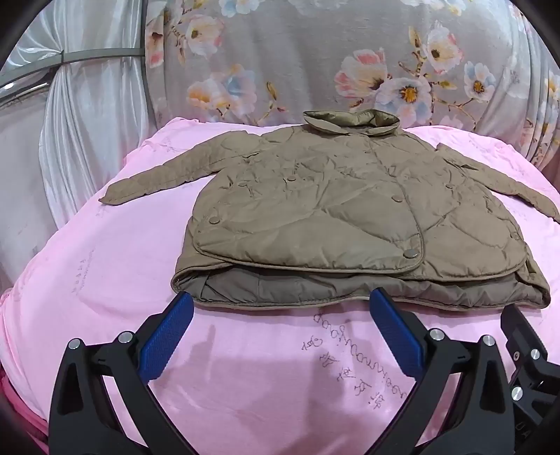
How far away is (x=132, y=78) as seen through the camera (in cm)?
46.2

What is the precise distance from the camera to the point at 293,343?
0.455 ft

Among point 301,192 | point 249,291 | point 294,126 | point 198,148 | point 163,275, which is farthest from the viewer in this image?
point 294,126

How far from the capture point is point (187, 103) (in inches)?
26.91

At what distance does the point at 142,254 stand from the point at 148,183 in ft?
0.863

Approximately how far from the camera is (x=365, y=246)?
159mm

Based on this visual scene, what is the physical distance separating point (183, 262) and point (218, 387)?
0.365 feet

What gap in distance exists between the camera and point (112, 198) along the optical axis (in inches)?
15.14

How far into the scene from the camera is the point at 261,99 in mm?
644

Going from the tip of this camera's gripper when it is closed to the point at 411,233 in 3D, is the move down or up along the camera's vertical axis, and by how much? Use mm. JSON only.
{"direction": "up", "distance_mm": 28}

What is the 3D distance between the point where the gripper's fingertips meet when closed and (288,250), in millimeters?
38

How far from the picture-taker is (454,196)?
9.21 inches

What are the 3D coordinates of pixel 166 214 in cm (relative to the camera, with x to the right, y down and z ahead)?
(-18.3, -1.9, 31.4)

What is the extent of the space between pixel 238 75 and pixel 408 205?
0.673 m

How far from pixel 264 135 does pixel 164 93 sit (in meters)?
0.478

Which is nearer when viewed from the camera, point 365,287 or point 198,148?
point 365,287

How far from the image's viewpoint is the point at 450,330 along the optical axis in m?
0.114

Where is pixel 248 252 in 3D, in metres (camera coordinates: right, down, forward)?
(-0.025, 0.021, 0.172)

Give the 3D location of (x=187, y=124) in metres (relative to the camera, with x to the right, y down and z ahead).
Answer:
(-0.344, -0.381, 0.683)

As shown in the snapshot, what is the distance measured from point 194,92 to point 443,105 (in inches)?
35.70

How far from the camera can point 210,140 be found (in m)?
0.501

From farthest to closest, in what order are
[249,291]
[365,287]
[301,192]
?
[301,192]
[249,291]
[365,287]

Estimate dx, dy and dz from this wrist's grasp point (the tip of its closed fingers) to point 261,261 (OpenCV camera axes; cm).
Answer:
(-1.4, -0.7, 3.6)

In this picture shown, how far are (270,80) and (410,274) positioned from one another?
2.272 feet

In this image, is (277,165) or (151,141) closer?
(277,165)

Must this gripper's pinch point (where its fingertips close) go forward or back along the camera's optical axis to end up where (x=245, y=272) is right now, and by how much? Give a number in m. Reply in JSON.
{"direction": "forward", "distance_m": 0.042}

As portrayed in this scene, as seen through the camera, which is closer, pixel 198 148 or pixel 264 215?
pixel 264 215
